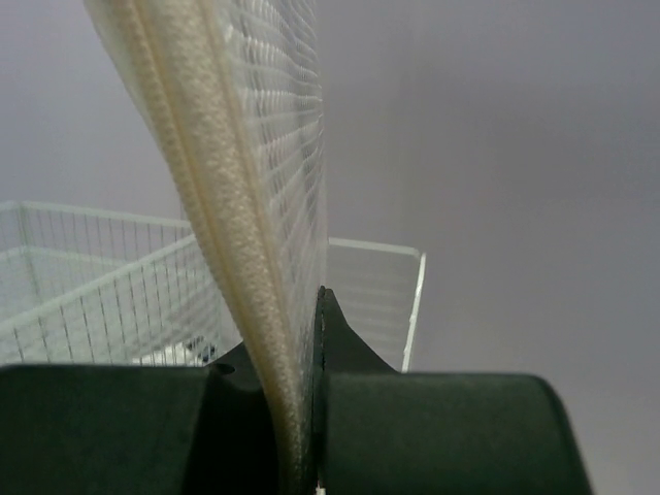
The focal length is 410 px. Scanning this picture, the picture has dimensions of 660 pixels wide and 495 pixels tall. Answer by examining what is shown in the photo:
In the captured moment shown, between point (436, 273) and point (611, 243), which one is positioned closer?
point (611, 243)

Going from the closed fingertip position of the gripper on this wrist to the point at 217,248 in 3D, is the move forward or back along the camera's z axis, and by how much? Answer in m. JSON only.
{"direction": "back", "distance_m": 0.094}

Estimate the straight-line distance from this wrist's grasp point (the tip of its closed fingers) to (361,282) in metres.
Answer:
0.204

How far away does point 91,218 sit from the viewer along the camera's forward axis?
1.303ft

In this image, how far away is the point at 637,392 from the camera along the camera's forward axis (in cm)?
25.4

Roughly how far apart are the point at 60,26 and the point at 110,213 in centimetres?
24.3

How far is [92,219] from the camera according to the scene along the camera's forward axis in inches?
15.65

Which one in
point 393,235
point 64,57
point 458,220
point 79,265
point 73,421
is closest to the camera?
point 73,421

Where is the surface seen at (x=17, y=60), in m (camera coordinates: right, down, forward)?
(-0.339, -0.209, 0.432)

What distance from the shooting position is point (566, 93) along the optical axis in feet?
0.804

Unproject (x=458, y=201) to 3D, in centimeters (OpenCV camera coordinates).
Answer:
(9.8, -4.0, 30.9)

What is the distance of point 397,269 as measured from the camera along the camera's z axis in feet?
1.094

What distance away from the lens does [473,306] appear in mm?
318

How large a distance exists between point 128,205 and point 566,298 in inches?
20.92

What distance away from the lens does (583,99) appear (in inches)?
9.47

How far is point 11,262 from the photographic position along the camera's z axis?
0.399 m

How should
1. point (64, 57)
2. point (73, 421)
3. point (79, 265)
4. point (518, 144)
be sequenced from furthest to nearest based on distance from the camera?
point (64, 57) > point (79, 265) > point (518, 144) > point (73, 421)

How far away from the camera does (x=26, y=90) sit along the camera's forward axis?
0.444 metres

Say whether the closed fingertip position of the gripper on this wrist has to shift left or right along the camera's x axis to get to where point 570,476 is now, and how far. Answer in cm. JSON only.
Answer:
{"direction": "right", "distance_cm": 2.4}

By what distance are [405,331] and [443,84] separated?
0.199m

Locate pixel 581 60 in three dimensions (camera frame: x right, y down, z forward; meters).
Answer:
(0.149, -0.115, 0.237)

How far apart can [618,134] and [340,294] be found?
9.10 inches

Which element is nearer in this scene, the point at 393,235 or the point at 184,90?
the point at 184,90

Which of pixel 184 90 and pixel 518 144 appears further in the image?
pixel 518 144

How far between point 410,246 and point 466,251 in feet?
0.167

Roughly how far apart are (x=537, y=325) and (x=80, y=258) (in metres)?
0.430

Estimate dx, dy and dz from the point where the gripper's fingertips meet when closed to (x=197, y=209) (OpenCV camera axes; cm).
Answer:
(-1.1, -2.2, -9.7)
